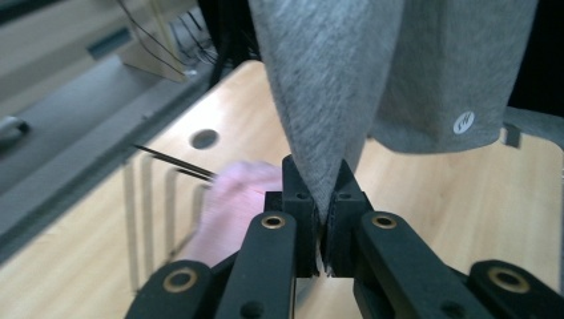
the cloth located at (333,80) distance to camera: 7.5 cm
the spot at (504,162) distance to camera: 41.9 cm
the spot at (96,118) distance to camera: 151.6 cm
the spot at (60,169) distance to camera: 130.6 cm
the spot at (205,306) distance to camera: 5.5 cm
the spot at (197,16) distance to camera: 206.4 cm
